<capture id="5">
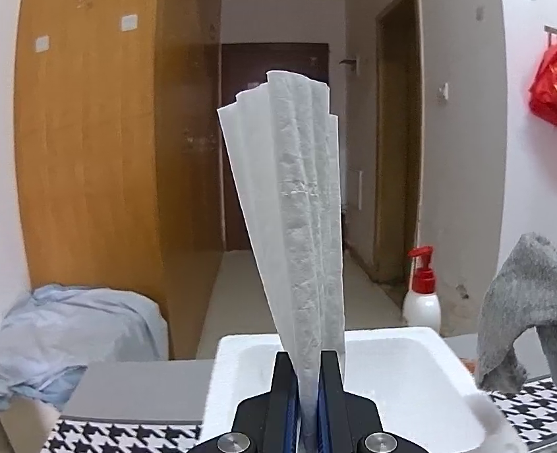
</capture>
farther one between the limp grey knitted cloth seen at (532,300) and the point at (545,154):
The point at (545,154).
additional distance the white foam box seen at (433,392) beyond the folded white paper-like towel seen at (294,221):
16 centimetres.
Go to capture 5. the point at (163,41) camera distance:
141 centimetres.
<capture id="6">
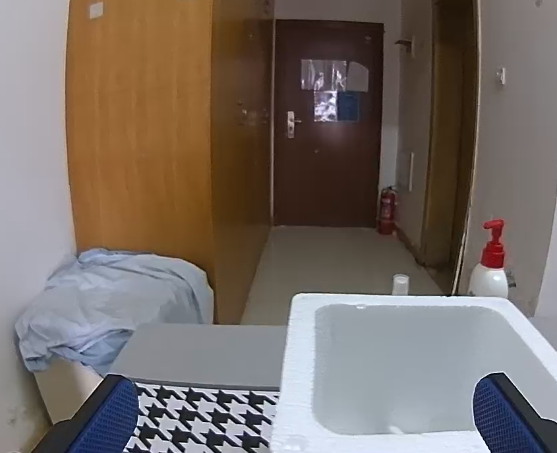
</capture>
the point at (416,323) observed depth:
29 centimetres.
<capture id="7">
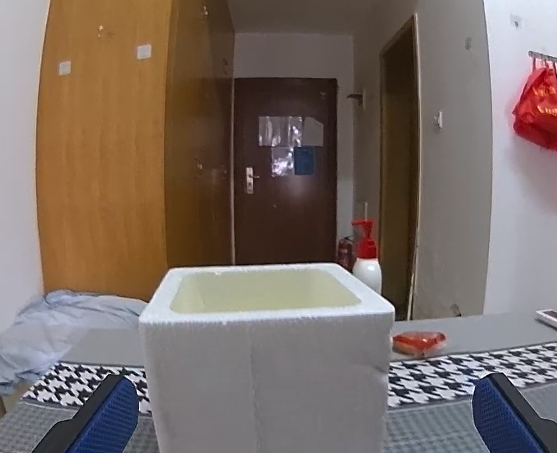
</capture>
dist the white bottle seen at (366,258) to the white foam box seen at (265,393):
31 centimetres.
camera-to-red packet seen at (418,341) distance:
55 centimetres.
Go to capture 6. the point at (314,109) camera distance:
373 centimetres.
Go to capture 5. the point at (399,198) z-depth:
285 centimetres.
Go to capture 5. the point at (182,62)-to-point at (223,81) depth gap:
193 centimetres.
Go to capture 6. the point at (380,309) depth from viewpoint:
29 centimetres.
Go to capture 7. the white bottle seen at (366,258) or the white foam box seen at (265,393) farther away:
The white bottle.
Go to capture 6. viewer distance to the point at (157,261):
142 centimetres.
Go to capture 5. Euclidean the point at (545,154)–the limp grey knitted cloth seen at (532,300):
153 centimetres.
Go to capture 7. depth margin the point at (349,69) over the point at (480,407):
381 centimetres.
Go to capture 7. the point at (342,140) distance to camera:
398 centimetres.
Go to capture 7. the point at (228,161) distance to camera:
376 centimetres.
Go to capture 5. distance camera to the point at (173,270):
164 centimetres.
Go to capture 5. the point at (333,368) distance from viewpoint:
10 centimetres.
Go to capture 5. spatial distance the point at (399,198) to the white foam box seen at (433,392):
272 centimetres.
